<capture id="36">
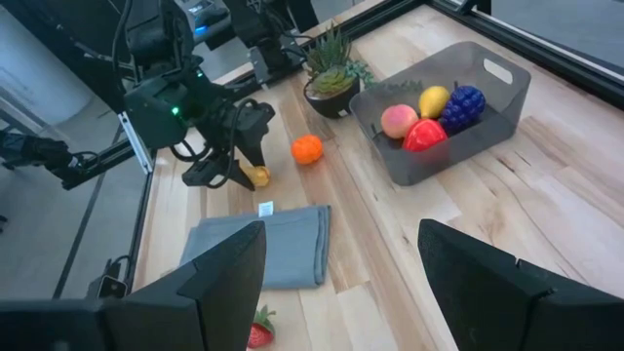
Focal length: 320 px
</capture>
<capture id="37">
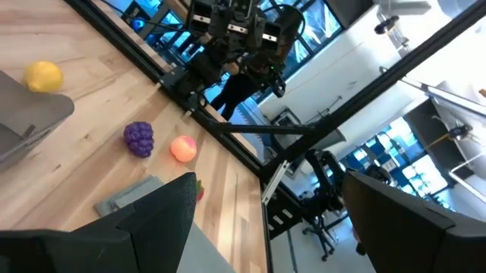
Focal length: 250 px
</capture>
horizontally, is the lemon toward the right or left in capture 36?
Right.
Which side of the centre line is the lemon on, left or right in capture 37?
Left.
